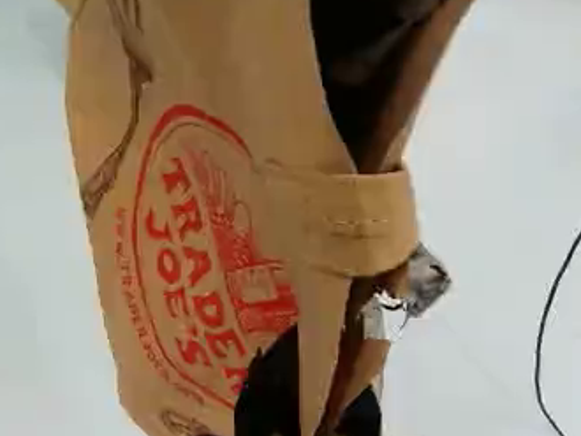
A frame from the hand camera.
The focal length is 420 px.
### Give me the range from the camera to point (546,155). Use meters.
2.17 m.

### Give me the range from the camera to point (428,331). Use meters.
1.23 m.

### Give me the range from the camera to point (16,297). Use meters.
0.98 m.

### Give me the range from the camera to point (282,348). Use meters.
0.16 m.

